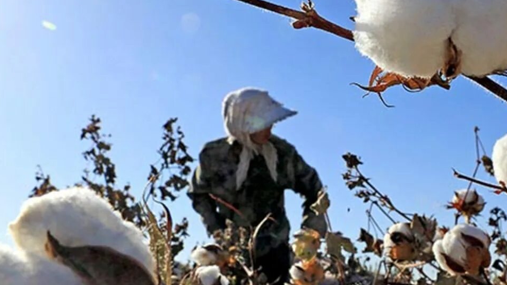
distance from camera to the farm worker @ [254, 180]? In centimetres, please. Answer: 475.4 cm.
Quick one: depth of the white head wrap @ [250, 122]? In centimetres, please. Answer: That's 473.0 cm.
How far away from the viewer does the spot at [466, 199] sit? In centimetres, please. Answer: About 255.8 cm from the camera.
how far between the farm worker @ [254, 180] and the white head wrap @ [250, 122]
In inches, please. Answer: It comes to 10.0 in.
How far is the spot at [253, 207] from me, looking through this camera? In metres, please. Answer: About 4.696 m.
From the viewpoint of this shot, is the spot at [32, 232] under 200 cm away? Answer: Yes.
